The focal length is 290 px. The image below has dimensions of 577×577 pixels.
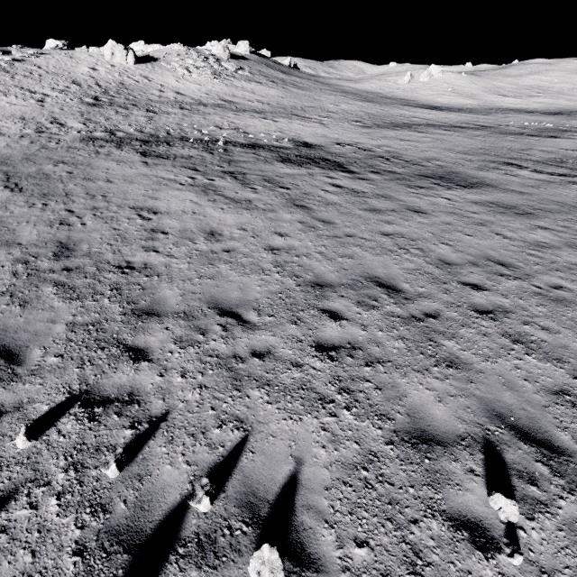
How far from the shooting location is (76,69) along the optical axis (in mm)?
34844

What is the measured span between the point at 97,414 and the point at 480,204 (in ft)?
49.8

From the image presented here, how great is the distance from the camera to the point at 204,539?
11.2 ft

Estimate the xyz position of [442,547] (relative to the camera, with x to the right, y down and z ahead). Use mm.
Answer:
(1829, 3085, 3434)

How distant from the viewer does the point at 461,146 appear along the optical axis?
22.3m

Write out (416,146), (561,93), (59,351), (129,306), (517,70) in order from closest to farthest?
(59,351) → (129,306) → (416,146) → (561,93) → (517,70)

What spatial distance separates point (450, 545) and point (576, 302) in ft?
23.7

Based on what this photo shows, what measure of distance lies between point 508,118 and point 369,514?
5215 cm

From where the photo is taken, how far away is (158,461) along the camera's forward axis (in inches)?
160

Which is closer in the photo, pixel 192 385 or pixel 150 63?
pixel 192 385

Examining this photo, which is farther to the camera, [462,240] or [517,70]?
[517,70]

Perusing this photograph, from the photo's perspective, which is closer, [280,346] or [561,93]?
[280,346]

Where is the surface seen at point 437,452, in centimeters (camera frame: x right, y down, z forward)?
(223, 244, 430)

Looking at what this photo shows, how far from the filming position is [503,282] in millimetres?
7941

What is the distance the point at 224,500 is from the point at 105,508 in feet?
4.85

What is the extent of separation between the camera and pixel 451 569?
3285 mm

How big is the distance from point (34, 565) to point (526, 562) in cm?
558

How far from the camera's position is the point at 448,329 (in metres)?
6.39

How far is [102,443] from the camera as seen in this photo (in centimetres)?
423

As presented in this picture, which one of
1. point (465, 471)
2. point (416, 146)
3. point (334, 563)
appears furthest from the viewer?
point (416, 146)

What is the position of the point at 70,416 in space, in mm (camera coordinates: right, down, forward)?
(-3408, 2011, 4516)

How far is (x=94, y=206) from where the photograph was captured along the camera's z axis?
1080 cm

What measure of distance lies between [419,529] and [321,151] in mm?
20175
